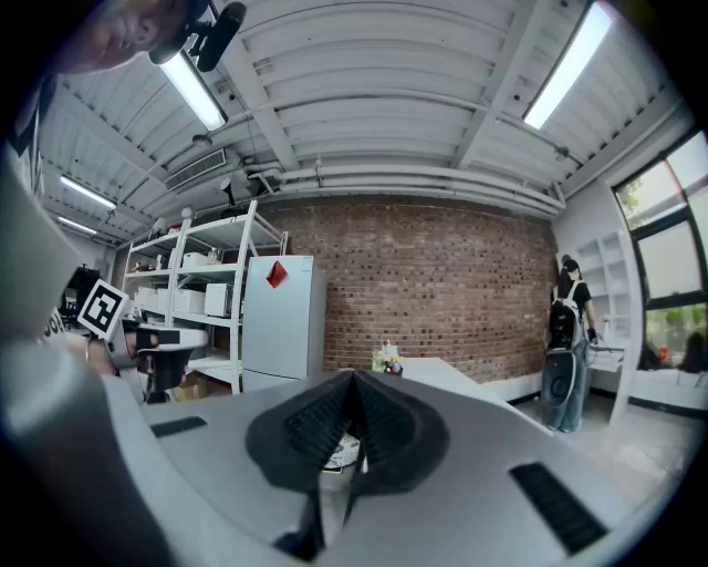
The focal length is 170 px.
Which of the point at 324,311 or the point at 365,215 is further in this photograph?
the point at 365,215

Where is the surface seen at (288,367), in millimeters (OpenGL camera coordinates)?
(-451, -551, -1020)

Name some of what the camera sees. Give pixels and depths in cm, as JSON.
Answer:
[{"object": "distant holder", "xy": [394, 370], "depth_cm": 78.9}]

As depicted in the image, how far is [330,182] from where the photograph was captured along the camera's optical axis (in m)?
1.63

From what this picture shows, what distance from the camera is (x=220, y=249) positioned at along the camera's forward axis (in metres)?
1.78

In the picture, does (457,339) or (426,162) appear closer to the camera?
(457,339)

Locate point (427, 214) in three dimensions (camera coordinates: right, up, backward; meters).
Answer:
(0.842, 0.826, -1.771)

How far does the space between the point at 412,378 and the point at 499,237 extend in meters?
1.99

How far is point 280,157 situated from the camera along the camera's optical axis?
1.44m

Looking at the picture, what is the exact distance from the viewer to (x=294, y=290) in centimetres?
109.7

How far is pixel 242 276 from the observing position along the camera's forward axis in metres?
1.22

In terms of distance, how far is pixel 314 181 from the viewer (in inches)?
64.59

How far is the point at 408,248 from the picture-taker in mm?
1722

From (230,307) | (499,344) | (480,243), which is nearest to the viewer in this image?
(230,307)

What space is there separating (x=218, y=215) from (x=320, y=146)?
1.82 metres

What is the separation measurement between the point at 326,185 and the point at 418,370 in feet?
6.41

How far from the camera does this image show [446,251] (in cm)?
168.6

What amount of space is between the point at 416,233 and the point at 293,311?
1.48 metres
